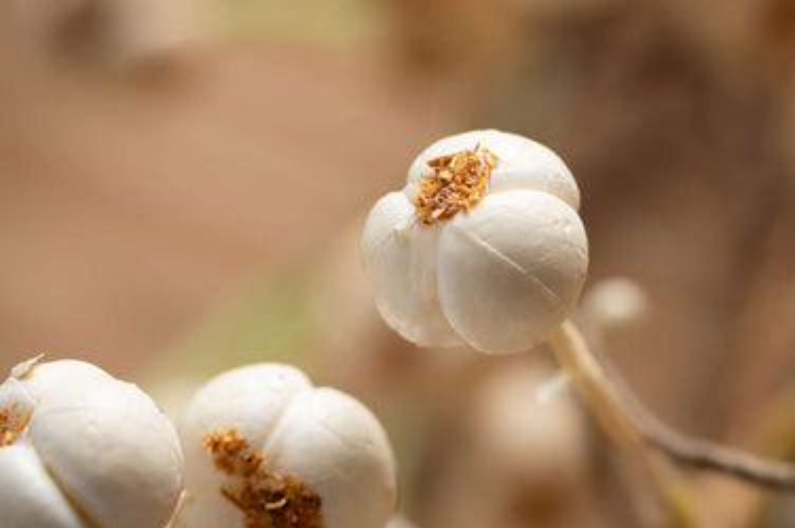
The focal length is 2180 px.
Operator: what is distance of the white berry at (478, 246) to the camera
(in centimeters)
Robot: 10.8 cm, roughly.
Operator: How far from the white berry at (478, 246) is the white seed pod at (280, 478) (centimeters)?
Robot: Roughly 1.6 cm in a straight line.
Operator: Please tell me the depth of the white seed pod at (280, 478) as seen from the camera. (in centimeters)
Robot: Roughly 11.1 cm from the viewpoint.
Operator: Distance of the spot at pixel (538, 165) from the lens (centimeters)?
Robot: The spot at pixel (538, 165) sits about 11.0 cm away.
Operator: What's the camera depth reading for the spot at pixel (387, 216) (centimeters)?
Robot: Approximately 11.0 cm.
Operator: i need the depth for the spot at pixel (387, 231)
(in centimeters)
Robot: I'd estimate 11.0 cm.
